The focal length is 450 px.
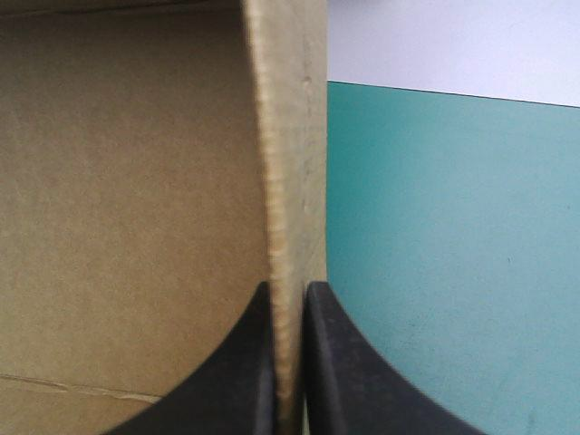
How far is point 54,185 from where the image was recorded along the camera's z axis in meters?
0.185

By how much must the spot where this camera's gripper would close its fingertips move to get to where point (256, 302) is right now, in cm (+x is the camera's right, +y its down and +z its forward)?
(-0.9, -0.8, -1.8)

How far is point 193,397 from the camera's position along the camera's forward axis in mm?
68

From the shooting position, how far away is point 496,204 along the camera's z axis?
1.609 feet

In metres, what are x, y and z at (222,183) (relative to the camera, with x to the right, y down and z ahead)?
(-0.026, -0.005, 0.175)

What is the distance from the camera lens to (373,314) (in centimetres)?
46.2

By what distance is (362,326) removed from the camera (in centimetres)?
45.9

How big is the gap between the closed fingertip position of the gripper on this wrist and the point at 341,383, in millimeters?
50

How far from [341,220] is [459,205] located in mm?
133

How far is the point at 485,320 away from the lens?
434 millimetres

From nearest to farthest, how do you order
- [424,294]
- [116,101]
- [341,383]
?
[341,383], [116,101], [424,294]

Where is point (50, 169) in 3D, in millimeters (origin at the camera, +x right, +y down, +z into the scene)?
(-98, -11, 185)

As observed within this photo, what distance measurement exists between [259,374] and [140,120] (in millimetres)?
127

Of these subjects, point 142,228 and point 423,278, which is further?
point 423,278

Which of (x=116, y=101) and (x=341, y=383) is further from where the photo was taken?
(x=116, y=101)

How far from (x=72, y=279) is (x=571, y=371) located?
0.410 metres

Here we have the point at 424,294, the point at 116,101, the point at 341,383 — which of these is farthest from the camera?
the point at 424,294

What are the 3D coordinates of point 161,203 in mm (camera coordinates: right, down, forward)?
(-51, 3, 179)

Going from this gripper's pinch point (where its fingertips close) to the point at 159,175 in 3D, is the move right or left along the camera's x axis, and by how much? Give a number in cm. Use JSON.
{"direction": "left", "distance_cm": 5.2}

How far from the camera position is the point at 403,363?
43.2 cm

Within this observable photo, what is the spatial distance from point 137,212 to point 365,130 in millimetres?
446

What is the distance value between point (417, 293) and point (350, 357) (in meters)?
0.406

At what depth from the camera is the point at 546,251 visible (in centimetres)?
45.1

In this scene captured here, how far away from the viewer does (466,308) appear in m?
0.444

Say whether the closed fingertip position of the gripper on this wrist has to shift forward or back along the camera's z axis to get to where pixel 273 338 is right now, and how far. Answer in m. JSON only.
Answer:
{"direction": "back", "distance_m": 0.033}

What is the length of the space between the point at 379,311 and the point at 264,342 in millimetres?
398

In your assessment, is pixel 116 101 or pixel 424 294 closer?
pixel 116 101
